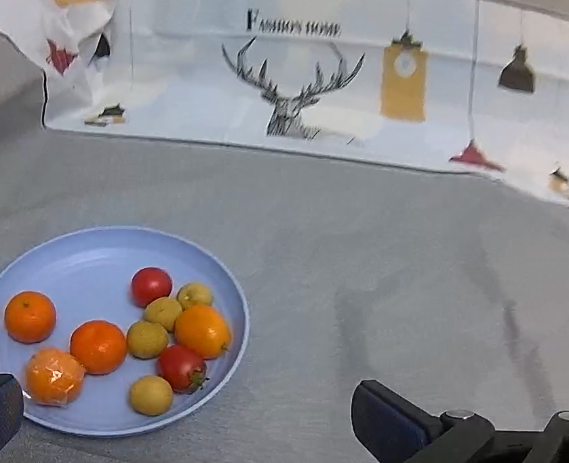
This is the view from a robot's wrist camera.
Could you check if pixel (476, 450) is closer to the camera than 5cm? Return JSON.
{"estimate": false}
Need depth of pixel (416, 117) from the camera. Measure in cm. Return JSON.
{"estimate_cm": 66.6}
What's the range from the camera to pixel (462, 225) in cm? Return JSON.
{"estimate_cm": 51.3}
Compare the depth of pixel (429, 86) and pixel (280, 393). Which is farther? Return JSON.
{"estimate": "pixel (429, 86)"}
What distance is there between pixel (416, 117) and pixel (429, 86) in cm? Return JSON.
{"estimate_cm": 4.9}
Let me check the distance from pixel (513, 35) to pixel (462, 225). Measure in cm. Return JSON.
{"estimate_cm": 31.2}
